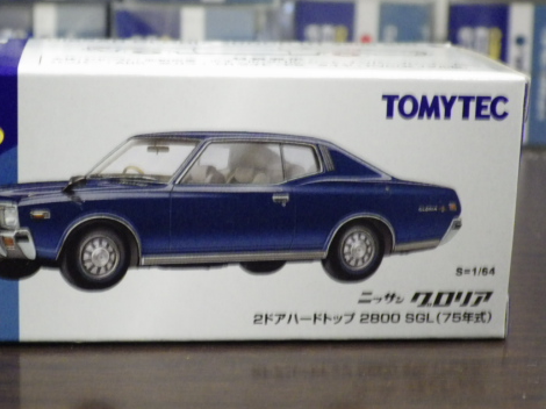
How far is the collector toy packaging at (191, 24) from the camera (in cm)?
42.2
